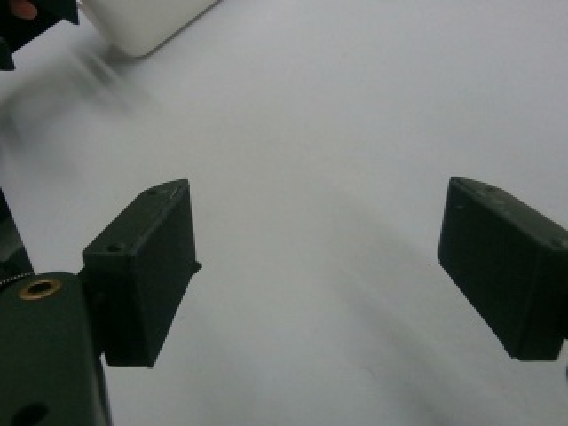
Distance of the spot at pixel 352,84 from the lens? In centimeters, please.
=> 24.4 cm.
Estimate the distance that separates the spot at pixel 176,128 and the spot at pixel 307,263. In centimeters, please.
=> 16.0 cm.
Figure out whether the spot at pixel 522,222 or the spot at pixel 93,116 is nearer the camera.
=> The spot at pixel 522,222.
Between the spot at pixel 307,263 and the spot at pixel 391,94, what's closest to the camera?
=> The spot at pixel 307,263.
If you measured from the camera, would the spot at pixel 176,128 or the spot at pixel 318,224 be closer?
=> The spot at pixel 318,224.
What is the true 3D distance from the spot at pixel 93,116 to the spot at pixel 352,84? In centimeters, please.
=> 22.8 cm.
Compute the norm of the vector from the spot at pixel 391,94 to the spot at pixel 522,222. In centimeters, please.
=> 16.6 cm.
